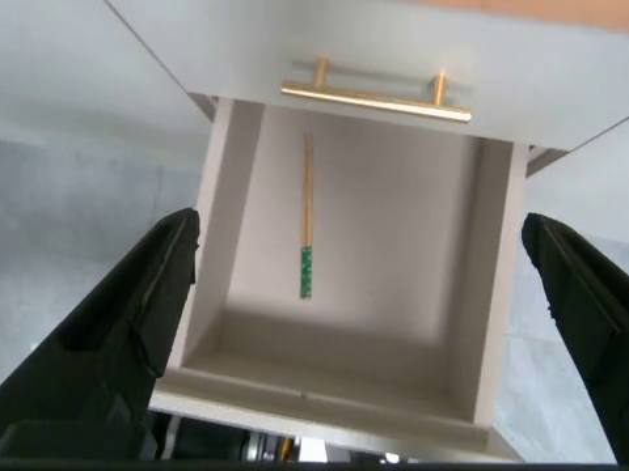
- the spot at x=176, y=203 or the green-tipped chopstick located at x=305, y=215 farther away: spot at x=176, y=203
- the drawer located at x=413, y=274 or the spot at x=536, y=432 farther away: spot at x=536, y=432
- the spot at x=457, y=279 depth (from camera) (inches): 23
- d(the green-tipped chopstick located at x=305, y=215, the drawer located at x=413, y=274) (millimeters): 171
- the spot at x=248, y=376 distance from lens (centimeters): 48
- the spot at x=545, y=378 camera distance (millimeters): 889
